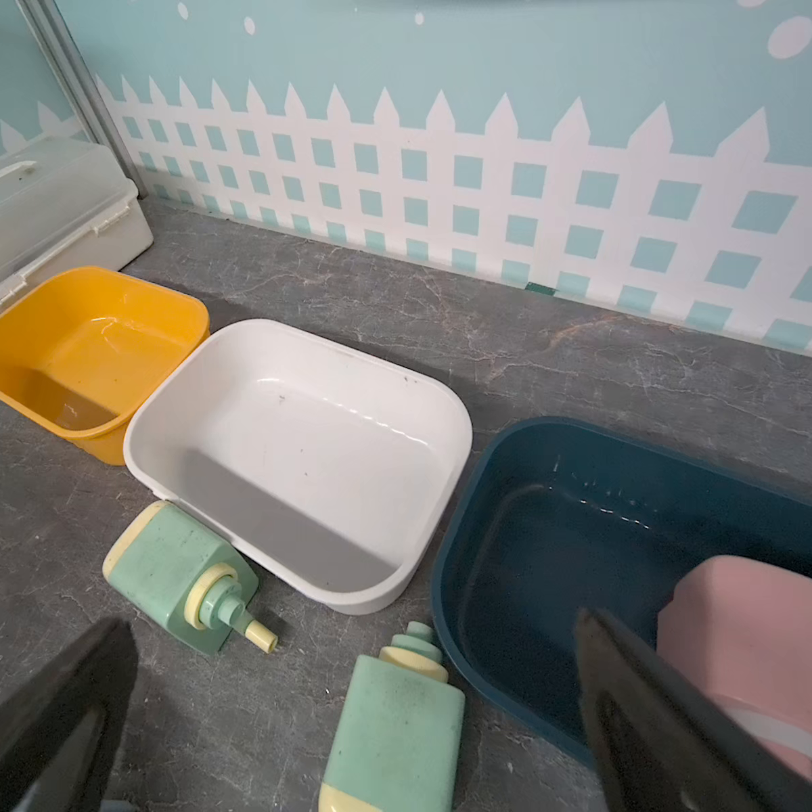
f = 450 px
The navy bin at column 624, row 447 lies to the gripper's right.
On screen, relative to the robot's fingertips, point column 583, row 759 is lower.
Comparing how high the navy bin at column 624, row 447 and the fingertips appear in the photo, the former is higher.
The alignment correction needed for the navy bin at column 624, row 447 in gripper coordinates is 0.170 m to the right and 0.068 m down.
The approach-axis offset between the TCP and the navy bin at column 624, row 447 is 0.180 m.
